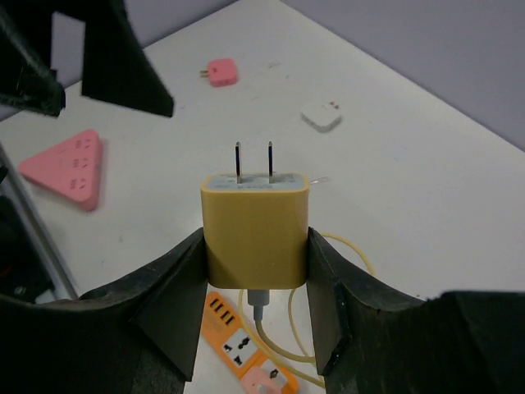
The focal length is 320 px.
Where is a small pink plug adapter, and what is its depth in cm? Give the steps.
Pixel: (221, 71)
Opposite edges: (200, 74), (236, 71)
Size in pixels = √((236 - 200)² + (74 - 71)²) = 36 px
True size ≈ 7.9 cm
Depth = focal length × true size / size in pixels = 320 × 7.9 / 36 = 70.2 cm
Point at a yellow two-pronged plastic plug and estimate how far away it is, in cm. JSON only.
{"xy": [256, 234], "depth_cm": 12.2}
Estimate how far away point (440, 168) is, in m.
0.544
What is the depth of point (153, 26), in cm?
72.6
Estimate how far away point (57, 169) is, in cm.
52.6
